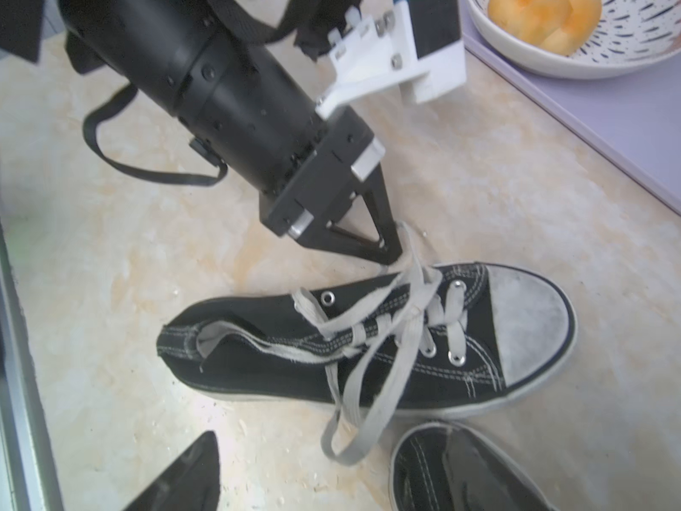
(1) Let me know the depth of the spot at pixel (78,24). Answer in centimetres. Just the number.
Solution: 12.1
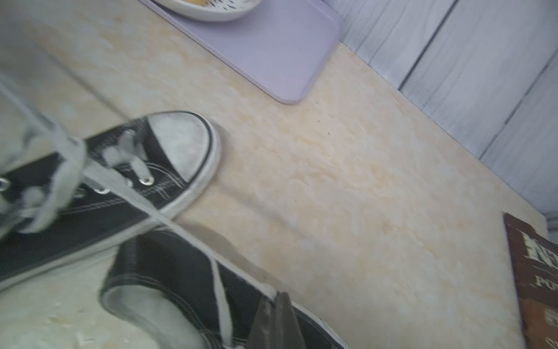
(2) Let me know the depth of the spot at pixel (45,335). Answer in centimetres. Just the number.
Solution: 13.7
